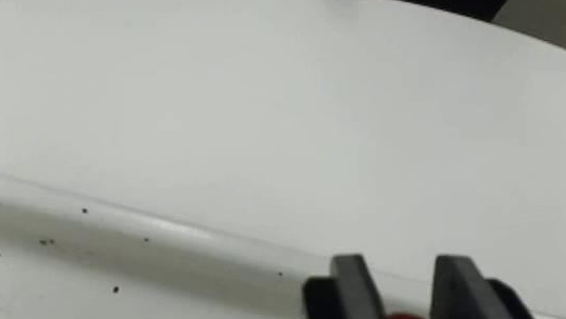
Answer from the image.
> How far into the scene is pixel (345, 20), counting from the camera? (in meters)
0.402 m.
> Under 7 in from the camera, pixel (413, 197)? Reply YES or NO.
NO.
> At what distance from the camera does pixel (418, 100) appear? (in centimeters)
39.0 cm.
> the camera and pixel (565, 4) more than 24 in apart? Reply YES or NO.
YES.
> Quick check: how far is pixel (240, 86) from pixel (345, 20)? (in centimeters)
6.9 cm.
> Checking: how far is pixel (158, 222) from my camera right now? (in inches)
11.9 in.
